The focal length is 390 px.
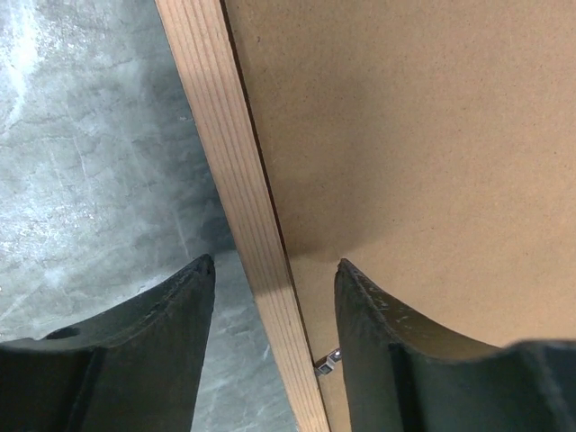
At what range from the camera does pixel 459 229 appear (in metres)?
0.169

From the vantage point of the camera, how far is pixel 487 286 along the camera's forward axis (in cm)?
19.4

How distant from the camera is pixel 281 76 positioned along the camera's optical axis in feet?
0.382

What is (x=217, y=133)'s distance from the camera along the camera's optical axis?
109mm

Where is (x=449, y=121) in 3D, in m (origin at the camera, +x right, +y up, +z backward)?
(0.059, 0.034, -0.141)

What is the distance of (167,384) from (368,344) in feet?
0.160

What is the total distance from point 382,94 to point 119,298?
0.122 m

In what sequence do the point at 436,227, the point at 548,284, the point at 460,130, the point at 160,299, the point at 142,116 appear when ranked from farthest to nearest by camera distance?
the point at 548,284 → the point at 436,227 → the point at 460,130 → the point at 142,116 → the point at 160,299

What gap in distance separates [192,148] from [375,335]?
0.278 ft

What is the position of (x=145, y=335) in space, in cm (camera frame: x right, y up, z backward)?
(-2.9, -2.4, -7.9)

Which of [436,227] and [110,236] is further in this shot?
[436,227]

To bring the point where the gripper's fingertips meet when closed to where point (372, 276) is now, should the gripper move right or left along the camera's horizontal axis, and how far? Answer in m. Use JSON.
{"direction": "right", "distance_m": 0.042}

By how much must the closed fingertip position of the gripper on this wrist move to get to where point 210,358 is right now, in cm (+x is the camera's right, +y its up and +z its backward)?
(-3.0, -4.7, -2.8)

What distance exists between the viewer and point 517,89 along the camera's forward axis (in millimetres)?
143

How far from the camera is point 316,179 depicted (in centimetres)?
13.7

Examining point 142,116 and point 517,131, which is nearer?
point 142,116

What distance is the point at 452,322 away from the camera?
20.0 centimetres

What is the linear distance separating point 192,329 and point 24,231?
0.066m

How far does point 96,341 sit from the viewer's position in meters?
0.070

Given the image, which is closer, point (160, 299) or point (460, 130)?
point (160, 299)

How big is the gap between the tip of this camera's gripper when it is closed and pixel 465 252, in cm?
9.1

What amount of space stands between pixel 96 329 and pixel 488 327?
0.670ft

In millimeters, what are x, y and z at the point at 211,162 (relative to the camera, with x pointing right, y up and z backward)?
(-22, 16, -113)

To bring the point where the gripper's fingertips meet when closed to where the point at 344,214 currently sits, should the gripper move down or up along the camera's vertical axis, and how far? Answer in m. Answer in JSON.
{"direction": "up", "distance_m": 0.019}

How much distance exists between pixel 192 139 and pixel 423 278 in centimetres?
11.9

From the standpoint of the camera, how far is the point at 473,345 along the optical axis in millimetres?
69

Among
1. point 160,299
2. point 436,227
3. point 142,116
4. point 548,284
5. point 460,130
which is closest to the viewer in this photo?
point 160,299
